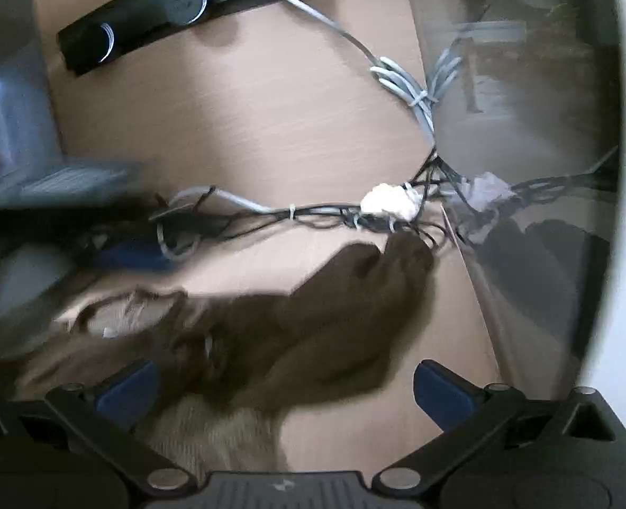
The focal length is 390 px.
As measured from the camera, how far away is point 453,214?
1.279 ft

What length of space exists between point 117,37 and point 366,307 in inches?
19.03

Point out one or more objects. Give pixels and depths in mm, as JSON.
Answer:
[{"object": "dark brown garment", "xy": [311, 330], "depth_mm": 298}, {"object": "light wooden desk", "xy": [237, 113], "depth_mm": 495}]

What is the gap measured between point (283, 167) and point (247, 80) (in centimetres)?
13.0

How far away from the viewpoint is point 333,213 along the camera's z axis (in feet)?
1.672

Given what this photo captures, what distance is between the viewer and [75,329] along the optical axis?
0.380m

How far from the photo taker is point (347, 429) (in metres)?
0.242

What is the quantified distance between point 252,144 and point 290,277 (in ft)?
0.676

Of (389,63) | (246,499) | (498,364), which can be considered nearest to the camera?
(246,499)

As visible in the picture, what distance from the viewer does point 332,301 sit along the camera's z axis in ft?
1.021

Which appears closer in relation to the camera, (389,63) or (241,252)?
(389,63)

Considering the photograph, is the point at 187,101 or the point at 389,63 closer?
the point at 389,63

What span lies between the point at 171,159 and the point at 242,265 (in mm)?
209

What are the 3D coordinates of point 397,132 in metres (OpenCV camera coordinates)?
(0.110, -0.157, 0.482)

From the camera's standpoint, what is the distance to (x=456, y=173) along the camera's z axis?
1.151 feet

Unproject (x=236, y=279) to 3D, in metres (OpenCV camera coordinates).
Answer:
(-0.088, 0.029, 0.445)

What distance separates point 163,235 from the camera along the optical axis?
1.594 feet

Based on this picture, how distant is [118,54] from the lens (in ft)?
1.517
